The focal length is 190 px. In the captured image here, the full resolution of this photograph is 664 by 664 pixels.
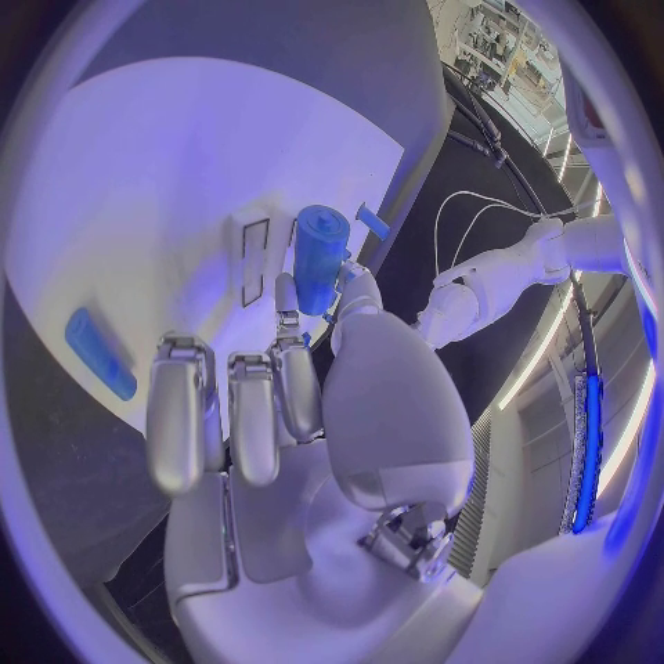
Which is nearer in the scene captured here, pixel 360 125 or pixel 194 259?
pixel 194 259

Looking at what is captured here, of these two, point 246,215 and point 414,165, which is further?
point 414,165

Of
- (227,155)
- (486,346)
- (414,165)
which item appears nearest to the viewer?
(227,155)

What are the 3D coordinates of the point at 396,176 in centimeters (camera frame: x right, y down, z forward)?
(12.4, -21.8, 27.3)

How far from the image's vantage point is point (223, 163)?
69 mm

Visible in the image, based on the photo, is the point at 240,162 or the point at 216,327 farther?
the point at 216,327

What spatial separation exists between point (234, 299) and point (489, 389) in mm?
1237

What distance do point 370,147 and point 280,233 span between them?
0.136 m

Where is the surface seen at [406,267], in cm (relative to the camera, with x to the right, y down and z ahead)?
(32.7, -20.7, 70.7)

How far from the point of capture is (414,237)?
0.637 meters

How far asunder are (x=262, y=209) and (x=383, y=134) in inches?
6.69

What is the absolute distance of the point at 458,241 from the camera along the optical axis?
561 mm

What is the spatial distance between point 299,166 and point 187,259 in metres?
0.087

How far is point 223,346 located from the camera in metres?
0.156

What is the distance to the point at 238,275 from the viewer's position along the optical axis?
0.372 feet

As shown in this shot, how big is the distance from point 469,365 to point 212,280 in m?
1.095

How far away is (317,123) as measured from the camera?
0.096m

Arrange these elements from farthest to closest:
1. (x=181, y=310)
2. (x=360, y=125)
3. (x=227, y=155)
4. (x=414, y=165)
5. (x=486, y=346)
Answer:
(x=486, y=346) → (x=414, y=165) → (x=360, y=125) → (x=181, y=310) → (x=227, y=155)

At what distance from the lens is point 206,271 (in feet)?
0.325

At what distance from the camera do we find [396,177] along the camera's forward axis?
278 millimetres

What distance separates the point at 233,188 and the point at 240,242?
0.025 metres

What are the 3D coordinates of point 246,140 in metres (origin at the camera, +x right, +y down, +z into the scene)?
(-0.040, -0.077, 0.071)

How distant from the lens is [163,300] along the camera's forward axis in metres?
0.081
